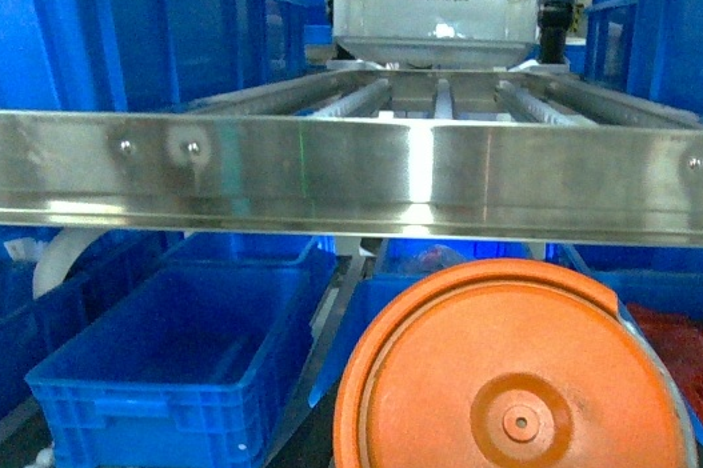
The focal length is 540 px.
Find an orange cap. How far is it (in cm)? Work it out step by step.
Location: (510, 430)
Edges: (336, 413), (675, 413)
Span in pixels = 675 - 336 = 339 px
Physical span ~ 4.2 cm
Depth = focal length * physical span / span in pixels = 540 * 4.2 / 339 = 6.7 cm
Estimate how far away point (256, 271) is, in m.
1.113
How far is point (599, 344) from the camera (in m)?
0.068
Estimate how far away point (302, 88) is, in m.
0.835
